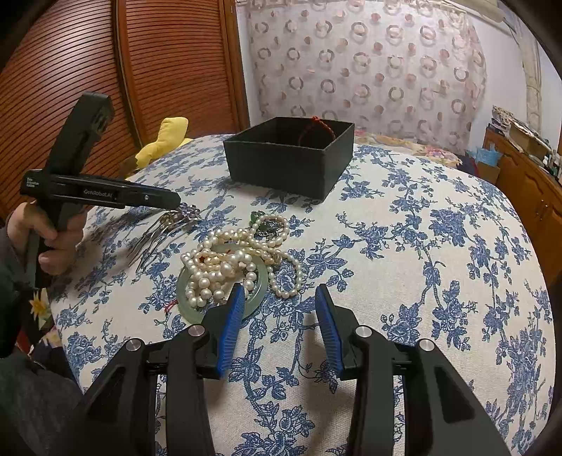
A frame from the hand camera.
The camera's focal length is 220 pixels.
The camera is 13 cm above the tabletop.
